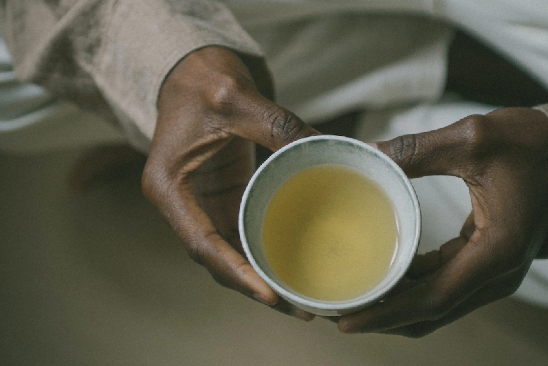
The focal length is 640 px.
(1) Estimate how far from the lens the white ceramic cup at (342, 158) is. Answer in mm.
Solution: 310
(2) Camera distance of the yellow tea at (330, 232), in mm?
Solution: 329
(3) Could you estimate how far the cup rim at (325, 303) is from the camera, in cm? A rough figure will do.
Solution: 28
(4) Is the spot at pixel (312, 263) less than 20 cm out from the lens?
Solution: No.
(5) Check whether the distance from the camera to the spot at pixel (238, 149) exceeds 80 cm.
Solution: No.
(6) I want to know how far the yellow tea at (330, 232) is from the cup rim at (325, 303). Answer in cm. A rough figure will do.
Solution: 5
